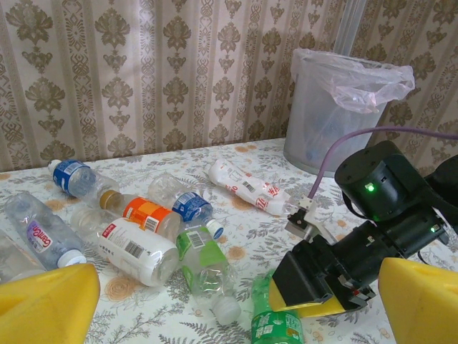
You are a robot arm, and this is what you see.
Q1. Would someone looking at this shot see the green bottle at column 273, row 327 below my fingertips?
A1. Yes.

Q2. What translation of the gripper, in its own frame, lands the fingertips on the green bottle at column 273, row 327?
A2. 1.8 in to the right, then 9.1 in down, then 5.6 in forward.

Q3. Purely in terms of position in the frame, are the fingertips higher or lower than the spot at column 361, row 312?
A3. Higher.

